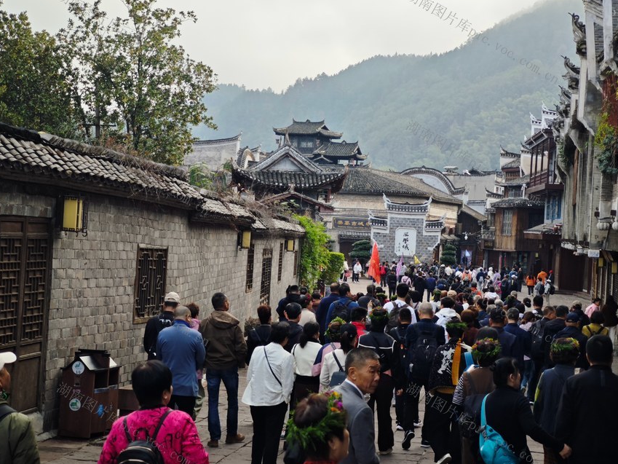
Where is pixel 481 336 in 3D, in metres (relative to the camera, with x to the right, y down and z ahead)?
(1.60, 0.97, 7.43)

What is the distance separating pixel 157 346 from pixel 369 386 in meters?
3.45

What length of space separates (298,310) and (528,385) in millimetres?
4992

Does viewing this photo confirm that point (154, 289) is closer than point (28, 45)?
Yes

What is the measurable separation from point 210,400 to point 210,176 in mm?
19298

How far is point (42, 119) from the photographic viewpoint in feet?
86.1

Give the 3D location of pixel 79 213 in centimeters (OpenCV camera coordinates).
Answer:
(-249, -21, 876)

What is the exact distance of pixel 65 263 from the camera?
8929mm

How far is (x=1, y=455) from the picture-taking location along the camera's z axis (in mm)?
3744

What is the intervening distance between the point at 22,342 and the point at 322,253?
71.2ft

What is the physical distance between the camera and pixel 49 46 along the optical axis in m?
26.2

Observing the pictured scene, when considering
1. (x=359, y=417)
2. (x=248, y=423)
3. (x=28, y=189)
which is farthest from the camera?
(x=248, y=423)

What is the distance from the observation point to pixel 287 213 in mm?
25922

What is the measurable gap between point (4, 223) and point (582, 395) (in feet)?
18.0

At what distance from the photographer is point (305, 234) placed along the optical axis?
89.3ft

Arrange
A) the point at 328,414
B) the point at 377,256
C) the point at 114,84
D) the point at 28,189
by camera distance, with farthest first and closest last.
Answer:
the point at 377,256, the point at 114,84, the point at 28,189, the point at 328,414

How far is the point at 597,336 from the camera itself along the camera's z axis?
5.63 meters

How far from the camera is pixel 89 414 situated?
856 cm

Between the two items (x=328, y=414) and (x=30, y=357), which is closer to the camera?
(x=328, y=414)

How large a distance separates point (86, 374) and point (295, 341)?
2.28m

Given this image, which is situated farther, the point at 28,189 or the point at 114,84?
the point at 114,84

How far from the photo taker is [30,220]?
27.0ft

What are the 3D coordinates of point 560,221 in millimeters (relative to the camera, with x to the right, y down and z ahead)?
(11364, -493, 36065)
